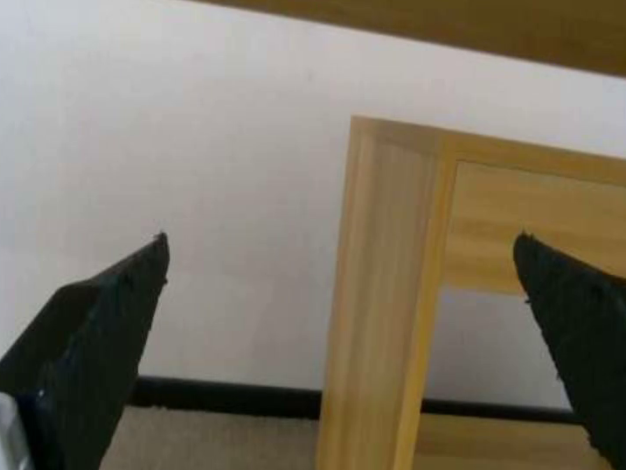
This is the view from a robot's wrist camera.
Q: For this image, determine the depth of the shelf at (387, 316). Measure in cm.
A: 40.5
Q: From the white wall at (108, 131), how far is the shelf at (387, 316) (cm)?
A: 58.6
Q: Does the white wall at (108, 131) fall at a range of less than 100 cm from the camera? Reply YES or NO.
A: YES
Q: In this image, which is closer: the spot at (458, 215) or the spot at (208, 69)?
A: spot at (458, 215)
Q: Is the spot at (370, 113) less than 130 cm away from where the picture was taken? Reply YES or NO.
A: YES
